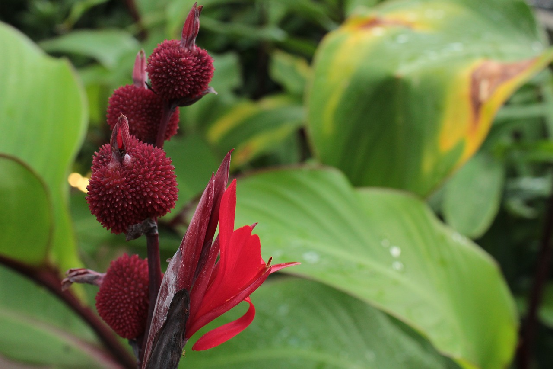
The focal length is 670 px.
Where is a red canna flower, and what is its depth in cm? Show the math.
Position in the image: (210, 274)
Edges: (175, 367), (230, 152)
Apparent size = √((230 - 175)² + (367 - 152)²) = 222 px
Real size ≈ 6.7 cm
Distance = focal length × real size / apparent size = 670 × 6.7 / 222 = 20.2 cm
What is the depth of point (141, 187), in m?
0.203
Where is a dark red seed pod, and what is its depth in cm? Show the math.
Position in the image: (130, 182)
Edges: (122, 231), (124, 117)
Apparent size = √((124 - 122)² + (231 - 117)²) = 114 px
Real size ≈ 3.5 cm
Distance = focal length × real size / apparent size = 670 × 3.5 / 114 = 20.6 cm
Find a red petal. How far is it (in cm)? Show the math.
Position in the image: (235, 268)
Edges: (203, 314), (255, 234)
Apparent size = √((255 - 203)² + (314 - 234)²) = 95 px
Real size ≈ 2.9 cm
Distance = focal length × real size / apparent size = 670 × 2.9 / 95 = 20.5 cm
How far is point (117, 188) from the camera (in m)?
0.202
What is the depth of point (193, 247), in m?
0.201
